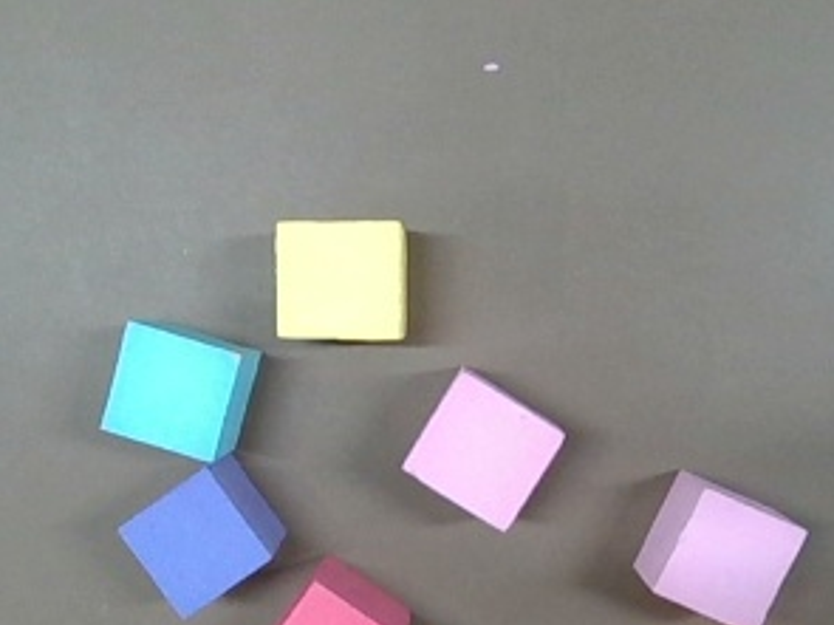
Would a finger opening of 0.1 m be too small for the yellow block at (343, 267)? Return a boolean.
False
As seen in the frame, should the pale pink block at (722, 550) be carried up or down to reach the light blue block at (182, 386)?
Up.
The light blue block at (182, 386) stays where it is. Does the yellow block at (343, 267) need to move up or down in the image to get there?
Down.
